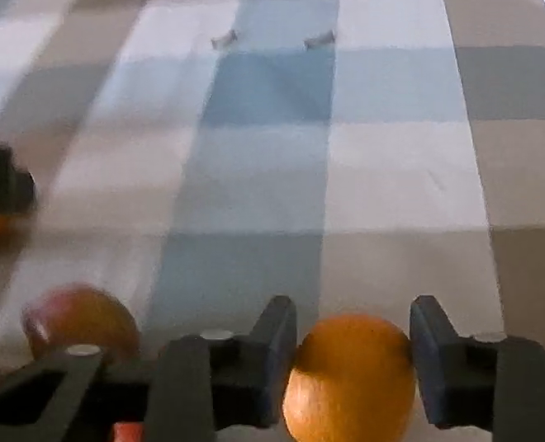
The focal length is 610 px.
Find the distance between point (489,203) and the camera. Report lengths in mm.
Around 241 mm.
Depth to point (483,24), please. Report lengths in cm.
Somewhere near 32.9 cm.
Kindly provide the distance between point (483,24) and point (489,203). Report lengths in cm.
About 14.3 cm apart.
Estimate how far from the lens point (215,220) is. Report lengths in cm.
Maybe 25.5 cm.
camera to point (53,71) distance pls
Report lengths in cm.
Estimated at 35.3 cm.
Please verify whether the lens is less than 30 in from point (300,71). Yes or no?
Yes
